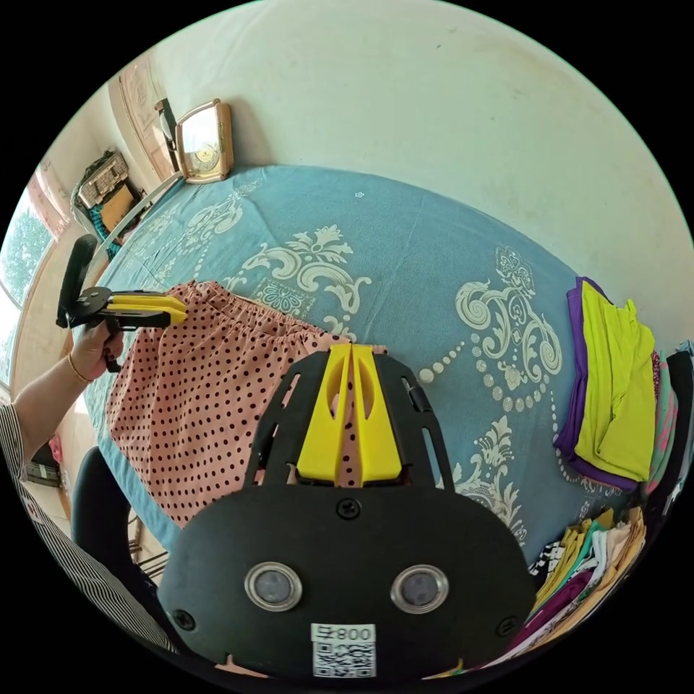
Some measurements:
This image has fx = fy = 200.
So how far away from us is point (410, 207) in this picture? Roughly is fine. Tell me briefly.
About 466mm.
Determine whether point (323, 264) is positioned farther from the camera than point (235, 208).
No
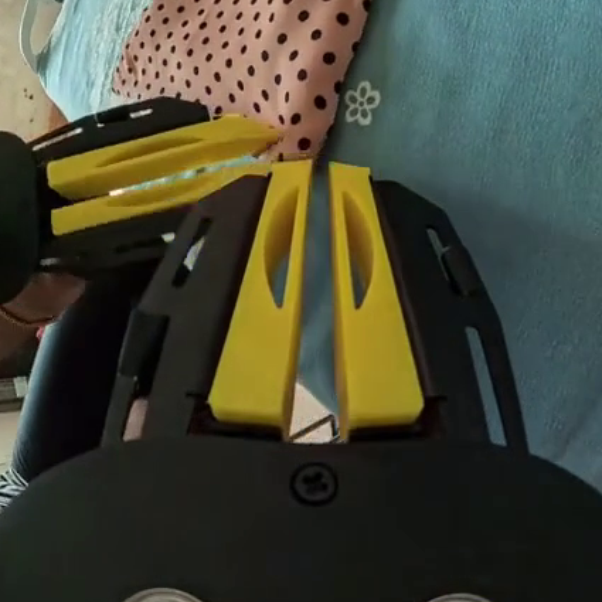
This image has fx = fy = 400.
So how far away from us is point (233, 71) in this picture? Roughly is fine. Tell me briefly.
About 277mm.
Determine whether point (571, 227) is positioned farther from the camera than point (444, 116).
No
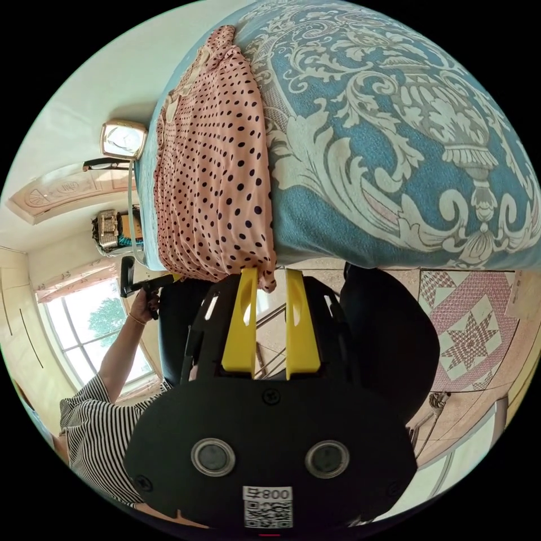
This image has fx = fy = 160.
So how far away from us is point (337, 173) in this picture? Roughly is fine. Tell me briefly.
About 102mm.
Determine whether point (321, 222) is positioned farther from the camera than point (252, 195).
No
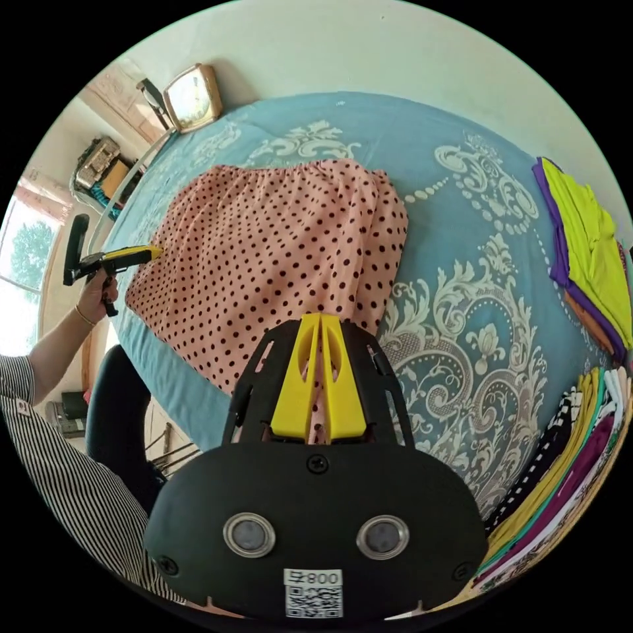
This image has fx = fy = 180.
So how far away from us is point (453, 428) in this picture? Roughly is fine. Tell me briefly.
About 194mm.
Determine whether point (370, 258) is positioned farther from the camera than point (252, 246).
No
